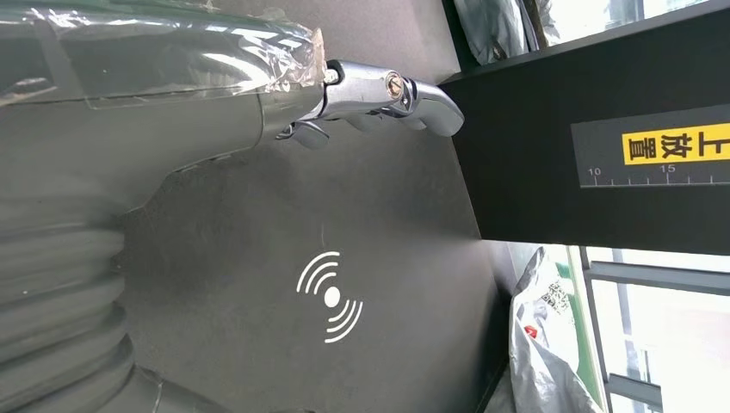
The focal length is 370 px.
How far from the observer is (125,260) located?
0.119 metres
